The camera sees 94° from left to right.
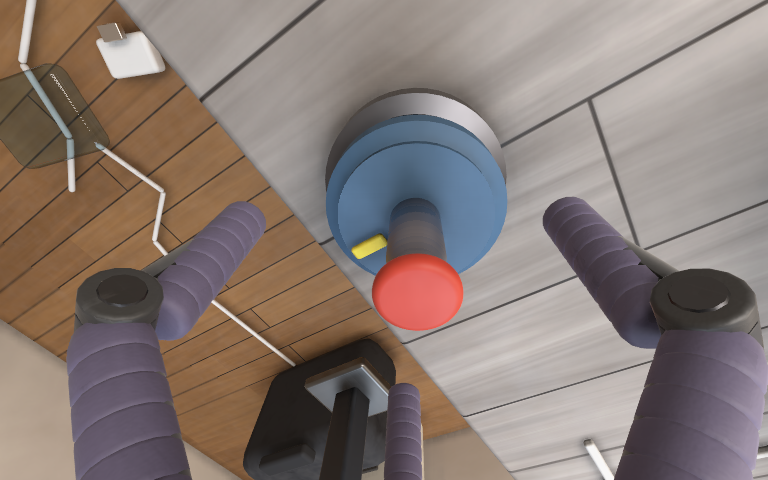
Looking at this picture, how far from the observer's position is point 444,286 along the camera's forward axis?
0.413ft

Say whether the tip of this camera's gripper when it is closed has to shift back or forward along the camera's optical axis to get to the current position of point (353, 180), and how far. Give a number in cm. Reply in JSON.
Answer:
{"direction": "forward", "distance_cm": 4.5}

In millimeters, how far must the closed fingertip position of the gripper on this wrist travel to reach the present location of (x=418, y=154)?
68

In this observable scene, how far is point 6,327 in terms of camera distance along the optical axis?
1448 mm

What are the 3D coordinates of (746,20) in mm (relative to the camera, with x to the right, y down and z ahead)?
(183, -111, 180)

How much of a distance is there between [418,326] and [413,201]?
6.3cm

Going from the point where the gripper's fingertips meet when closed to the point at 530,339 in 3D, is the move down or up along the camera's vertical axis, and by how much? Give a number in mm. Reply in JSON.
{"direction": "down", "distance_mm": 67}

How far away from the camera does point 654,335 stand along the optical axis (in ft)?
0.227

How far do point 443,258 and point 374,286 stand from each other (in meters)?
0.035

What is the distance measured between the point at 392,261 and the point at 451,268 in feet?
0.069

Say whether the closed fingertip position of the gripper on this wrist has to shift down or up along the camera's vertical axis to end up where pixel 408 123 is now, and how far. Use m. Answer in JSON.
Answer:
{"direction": "up", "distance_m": 0.071}

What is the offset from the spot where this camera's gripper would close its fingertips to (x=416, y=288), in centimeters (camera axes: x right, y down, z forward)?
(0.5, 0.0, -0.2)

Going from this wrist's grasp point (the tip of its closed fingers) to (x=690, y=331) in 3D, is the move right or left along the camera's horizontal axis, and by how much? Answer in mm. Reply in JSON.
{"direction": "right", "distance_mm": 44}

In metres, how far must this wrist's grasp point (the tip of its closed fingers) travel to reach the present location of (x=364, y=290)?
0.161

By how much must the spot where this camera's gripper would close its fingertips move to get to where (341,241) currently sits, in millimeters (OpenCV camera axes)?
(-30, -16, 71)

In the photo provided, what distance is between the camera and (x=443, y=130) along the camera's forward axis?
166mm

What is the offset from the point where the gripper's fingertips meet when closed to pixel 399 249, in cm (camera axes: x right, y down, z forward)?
(0.0, -1.3, 1.6)

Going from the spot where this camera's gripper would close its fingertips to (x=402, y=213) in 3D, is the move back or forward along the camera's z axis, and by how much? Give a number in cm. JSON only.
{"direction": "forward", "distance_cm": 3.7}

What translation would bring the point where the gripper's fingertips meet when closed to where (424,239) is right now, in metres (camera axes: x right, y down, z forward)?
(0.010, -0.017, 0.016)

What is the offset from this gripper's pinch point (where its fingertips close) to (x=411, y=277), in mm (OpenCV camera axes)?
(3, -4, -4)
